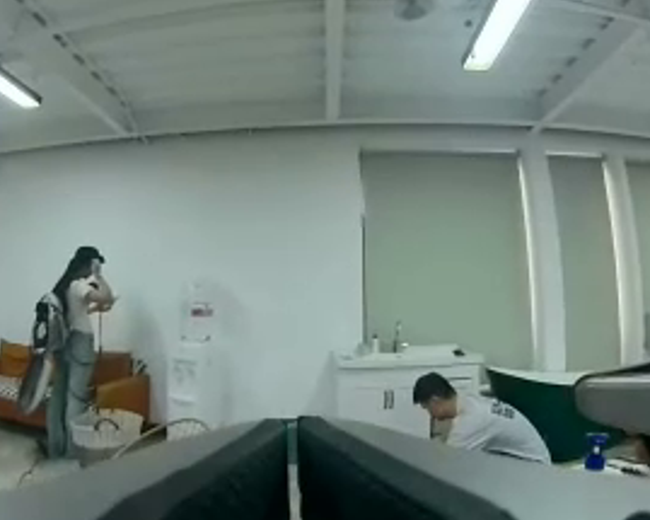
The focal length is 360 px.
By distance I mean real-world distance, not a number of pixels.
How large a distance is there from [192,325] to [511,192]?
9.605 feet

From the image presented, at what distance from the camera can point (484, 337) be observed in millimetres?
2988

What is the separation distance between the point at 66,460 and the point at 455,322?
3.106 m

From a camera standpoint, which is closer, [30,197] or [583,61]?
[583,61]

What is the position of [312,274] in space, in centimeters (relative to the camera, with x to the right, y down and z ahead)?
(-9.5, 11.8, 291.8)

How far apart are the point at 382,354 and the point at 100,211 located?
8.931ft

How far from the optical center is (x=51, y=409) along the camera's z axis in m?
2.012

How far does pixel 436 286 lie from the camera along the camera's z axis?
3.013 metres

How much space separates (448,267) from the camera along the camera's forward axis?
303.5 cm

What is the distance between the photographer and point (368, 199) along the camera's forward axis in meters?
3.066

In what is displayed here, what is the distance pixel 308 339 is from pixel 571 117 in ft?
9.991

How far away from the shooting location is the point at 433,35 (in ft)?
6.912

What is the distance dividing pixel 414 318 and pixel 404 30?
7.048 feet

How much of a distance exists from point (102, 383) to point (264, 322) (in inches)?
53.73

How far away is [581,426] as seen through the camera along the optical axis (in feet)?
7.408

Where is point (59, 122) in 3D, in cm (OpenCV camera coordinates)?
(-260.7, -134.5, 286.8)

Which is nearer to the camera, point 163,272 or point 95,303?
point 95,303

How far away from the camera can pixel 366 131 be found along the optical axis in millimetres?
3058

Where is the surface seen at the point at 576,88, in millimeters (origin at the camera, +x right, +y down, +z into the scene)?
(1921, -1240, 2320)

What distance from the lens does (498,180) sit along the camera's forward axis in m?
3.129
